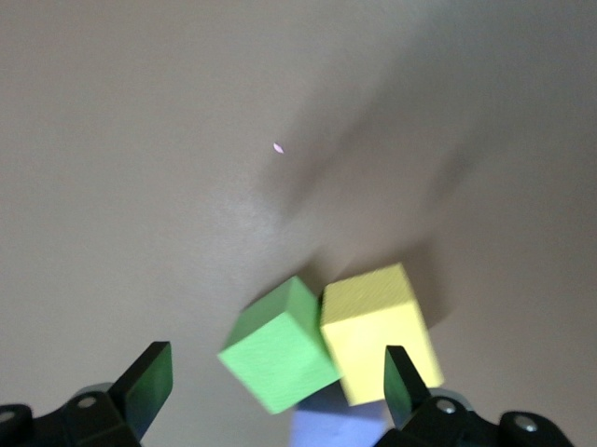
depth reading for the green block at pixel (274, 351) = 9.4 inches.
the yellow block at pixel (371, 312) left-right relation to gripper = Right.
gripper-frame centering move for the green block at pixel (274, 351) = 0.3 inches left, 1.0 inches down.
